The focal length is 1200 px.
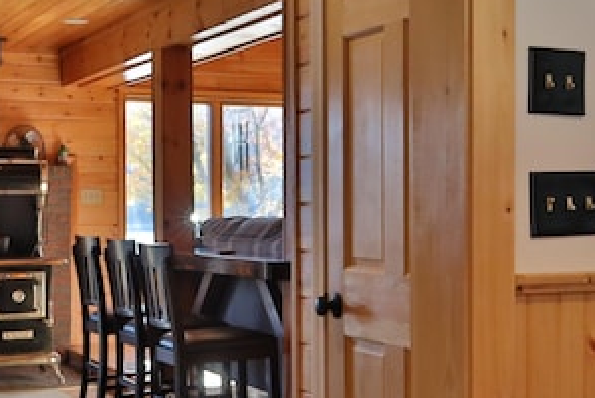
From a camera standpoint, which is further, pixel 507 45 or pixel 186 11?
pixel 186 11

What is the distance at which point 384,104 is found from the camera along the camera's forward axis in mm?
3013

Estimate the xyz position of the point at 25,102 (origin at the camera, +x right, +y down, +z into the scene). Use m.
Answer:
(-2.14, -0.76, 9.59)

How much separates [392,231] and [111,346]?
21.3ft

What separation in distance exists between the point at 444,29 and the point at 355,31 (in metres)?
0.77

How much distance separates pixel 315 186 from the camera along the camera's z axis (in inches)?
130

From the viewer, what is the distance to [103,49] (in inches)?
335

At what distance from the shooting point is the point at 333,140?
3.24m

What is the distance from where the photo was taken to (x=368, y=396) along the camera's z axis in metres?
3.07

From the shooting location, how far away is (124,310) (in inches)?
238

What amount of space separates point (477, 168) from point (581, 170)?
26 cm

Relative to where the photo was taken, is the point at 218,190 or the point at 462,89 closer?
the point at 462,89

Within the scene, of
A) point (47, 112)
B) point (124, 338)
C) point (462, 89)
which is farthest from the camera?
point (47, 112)

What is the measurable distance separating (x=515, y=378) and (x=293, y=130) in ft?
4.69

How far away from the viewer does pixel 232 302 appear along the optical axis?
19.0ft

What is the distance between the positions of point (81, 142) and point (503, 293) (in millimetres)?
7742

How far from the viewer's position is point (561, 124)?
2400 mm

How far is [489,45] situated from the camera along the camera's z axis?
2318 millimetres

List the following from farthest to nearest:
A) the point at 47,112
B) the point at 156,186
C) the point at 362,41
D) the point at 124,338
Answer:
the point at 47,112
the point at 156,186
the point at 124,338
the point at 362,41

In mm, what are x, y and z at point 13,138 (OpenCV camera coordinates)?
(-2169, -461, 9306)

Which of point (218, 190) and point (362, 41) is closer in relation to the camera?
point (362, 41)

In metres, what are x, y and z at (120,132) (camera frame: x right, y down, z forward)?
(-1.45, -0.54, 9.90)

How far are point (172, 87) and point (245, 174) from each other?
292cm
